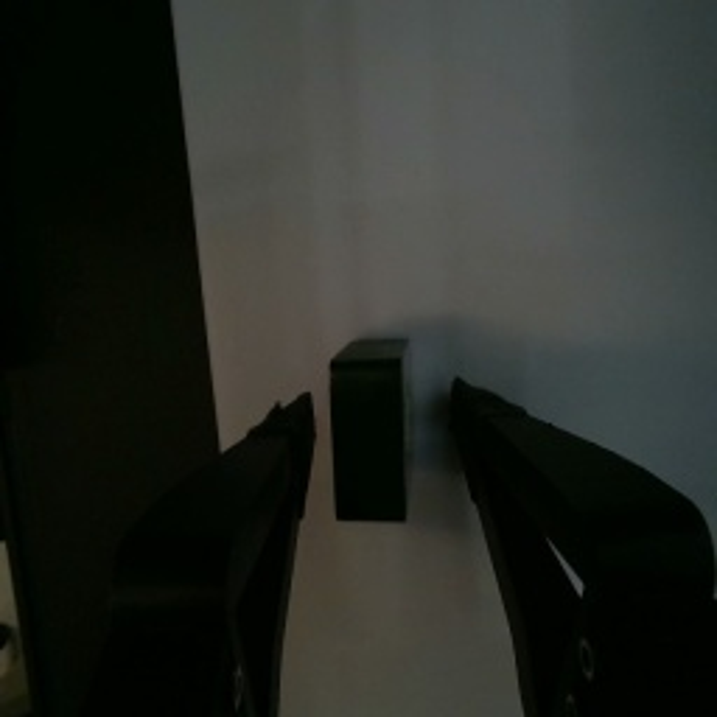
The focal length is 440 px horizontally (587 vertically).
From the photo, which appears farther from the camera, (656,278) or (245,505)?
(656,278)

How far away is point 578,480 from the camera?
0.083 meters

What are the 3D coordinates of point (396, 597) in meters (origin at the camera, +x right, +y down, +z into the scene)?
(0.013, 0.068, 0.167)

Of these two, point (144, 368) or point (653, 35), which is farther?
point (144, 368)

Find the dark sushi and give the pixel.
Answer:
(365,429)

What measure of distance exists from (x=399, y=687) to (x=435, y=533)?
0.052 meters

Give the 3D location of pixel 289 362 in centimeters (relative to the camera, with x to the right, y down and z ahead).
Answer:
(-2.6, 0.1, 16.2)

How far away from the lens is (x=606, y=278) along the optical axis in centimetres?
14.4

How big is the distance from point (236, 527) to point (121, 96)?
0.142 metres

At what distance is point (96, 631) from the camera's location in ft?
0.620

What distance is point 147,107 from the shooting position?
0.520 ft

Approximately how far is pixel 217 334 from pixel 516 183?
0.373 ft

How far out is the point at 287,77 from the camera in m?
0.151

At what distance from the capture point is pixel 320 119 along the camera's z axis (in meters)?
0.151

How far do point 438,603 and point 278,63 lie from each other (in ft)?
0.517

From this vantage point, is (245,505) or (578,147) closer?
(245,505)

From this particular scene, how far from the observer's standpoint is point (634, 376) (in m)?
0.146

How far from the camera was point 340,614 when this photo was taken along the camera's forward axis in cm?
17.0
